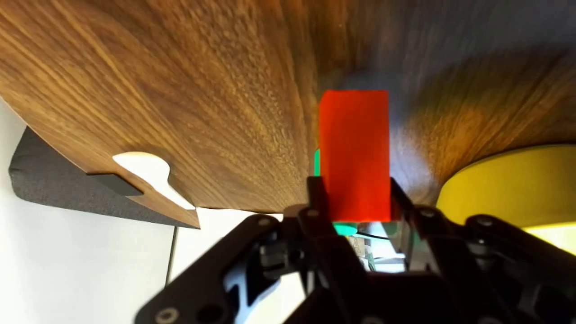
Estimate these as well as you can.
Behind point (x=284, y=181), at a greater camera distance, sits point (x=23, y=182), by 86 cm.
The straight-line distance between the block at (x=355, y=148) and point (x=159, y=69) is 11 cm.
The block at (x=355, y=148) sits 15 cm from the camera.
